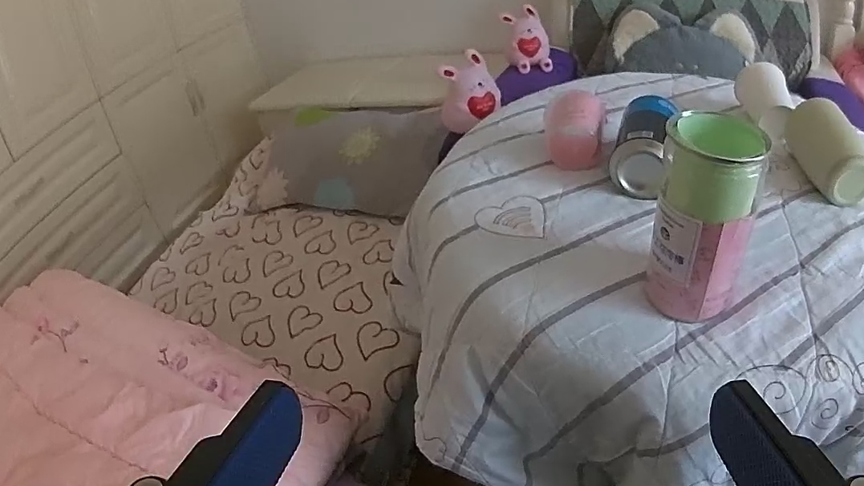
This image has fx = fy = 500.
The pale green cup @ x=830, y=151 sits 0.390 m from the camera.
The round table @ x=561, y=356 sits 0.331 m from the camera.
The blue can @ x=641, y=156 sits 0.420 m from the camera.
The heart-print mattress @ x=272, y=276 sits 1.086 m from the camera.
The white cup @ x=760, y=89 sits 0.508 m from the camera.
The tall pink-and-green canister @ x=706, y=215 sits 0.274 m from the camera.
